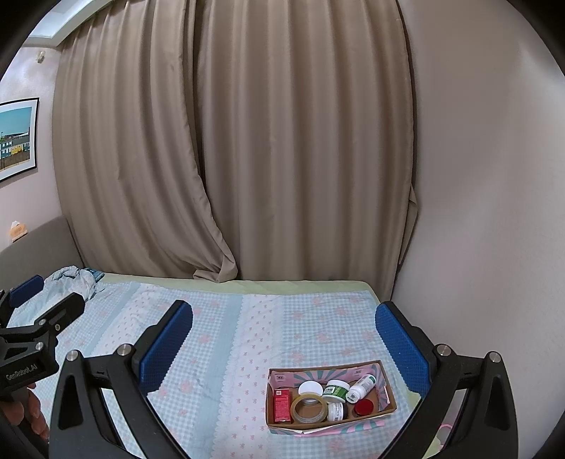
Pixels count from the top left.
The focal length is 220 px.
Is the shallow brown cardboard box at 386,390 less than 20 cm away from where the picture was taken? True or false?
False.
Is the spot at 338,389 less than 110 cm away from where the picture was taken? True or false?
True.
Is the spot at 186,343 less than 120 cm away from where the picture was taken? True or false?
True.
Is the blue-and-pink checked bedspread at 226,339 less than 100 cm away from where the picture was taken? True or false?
True.
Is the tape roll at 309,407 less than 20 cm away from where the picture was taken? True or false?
False.
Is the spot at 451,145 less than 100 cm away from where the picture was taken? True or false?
True.
